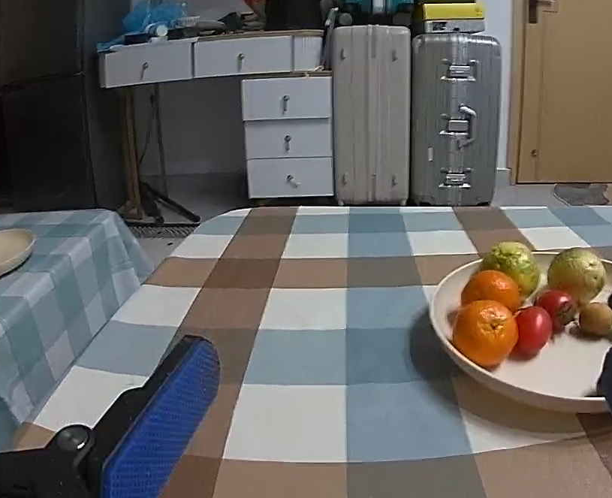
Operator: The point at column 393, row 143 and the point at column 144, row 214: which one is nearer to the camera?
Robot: The point at column 393, row 143
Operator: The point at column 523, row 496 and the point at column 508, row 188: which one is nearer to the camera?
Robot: The point at column 523, row 496
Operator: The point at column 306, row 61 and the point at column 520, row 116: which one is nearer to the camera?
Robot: The point at column 306, row 61
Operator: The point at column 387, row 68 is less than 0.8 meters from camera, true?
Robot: No
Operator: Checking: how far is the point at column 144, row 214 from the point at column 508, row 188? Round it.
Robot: Approx. 2.0 meters
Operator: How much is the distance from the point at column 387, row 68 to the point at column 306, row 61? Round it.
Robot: Approx. 0.3 meters
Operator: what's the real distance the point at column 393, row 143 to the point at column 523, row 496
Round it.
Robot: Approx. 1.8 meters
